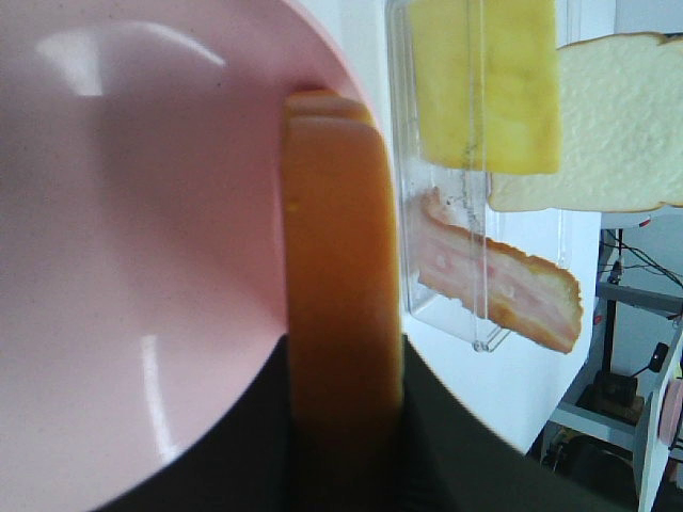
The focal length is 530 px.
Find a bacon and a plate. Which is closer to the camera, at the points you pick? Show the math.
Bacon: pixel (531, 299), depth ≈ 24.4 cm
Plate: pixel (143, 287), depth ≈ 17.2 cm
Comparison: 17.2 < 24.4
Closer to the camera: plate
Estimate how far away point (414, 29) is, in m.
0.253
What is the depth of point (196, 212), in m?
0.184
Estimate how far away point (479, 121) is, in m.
0.237
